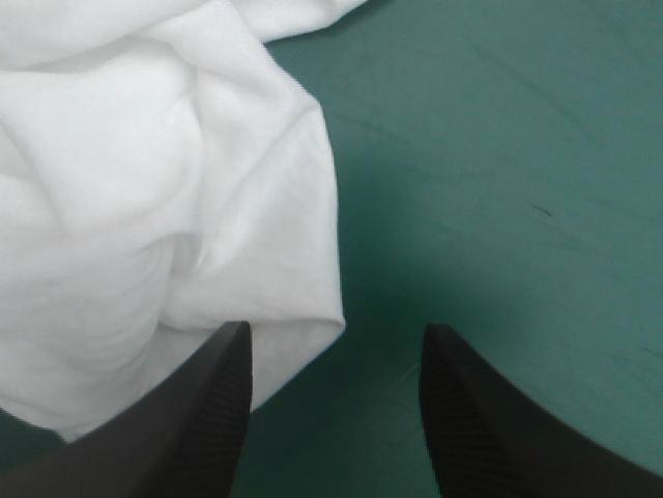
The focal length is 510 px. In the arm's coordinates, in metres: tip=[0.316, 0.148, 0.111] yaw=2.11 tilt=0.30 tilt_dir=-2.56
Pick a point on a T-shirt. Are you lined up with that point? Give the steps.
T-shirt: at (207, 187)
Going straight down, the gripper lands at: (336, 338)
Gap right in the image ≈ -0.035 m
Gap up in the image ≈ 0.041 m
Image right, in the arm's axes = (cos(yaw), sin(yaw)) = (cos(2.11), sin(2.11)) = (-0.513, 0.858)
Image up, in the arm's axes = (-sin(yaw), cos(yaw)) = (-0.858, -0.513)
Move = gap right * image right + gap up * image up = -0.035 * (-0.513, 0.858) + 0.041 * (-0.858, -0.513) = (-0.017, -0.051) m
New position = tip + move = (0.316, 0.148) + (-0.017, -0.051) = (0.299, 0.097) m
Length of the move = sqrt((-0.017)^2 + (-0.051)^2) = 0.054 m
Lined up (within 0.02 m)? 0.054 >= 0.02, so no
